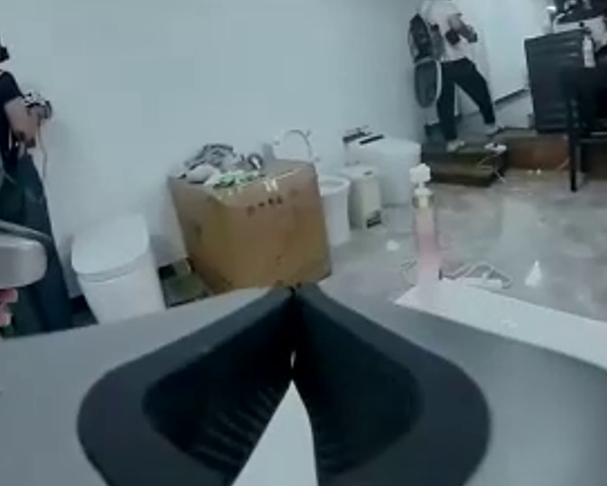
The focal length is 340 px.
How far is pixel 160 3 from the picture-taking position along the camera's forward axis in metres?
1.732

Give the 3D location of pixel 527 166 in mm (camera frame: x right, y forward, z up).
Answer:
(1985, 2638, 553)

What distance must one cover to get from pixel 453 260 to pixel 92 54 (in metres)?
2.426

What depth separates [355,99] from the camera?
2.862 m

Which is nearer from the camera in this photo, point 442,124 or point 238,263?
point 238,263

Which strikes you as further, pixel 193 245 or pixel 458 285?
pixel 193 245

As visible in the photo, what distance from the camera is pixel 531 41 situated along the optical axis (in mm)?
2184

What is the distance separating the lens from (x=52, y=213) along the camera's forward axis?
1768 mm

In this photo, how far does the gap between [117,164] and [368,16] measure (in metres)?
2.650

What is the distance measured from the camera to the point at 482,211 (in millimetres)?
2237

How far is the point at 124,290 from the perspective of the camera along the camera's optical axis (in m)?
1.446

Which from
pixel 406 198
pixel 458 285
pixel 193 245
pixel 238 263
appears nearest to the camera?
pixel 458 285

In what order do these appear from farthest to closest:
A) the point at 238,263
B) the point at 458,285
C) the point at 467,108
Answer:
the point at 467,108
the point at 238,263
the point at 458,285

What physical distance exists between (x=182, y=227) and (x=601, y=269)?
2.348 m

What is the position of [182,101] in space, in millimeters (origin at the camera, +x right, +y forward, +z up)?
(-818, 2027, 894)

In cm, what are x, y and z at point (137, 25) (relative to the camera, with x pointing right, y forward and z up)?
(-109.2, 170.9, 130.9)

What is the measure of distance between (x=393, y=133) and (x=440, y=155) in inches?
21.20

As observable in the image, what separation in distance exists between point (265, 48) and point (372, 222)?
1.550 metres

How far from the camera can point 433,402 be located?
8.5cm

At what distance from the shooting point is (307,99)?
2.576 meters

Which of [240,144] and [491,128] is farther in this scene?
[491,128]

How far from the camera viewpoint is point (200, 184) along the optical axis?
1.767 m

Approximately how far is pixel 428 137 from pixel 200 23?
271.3 centimetres
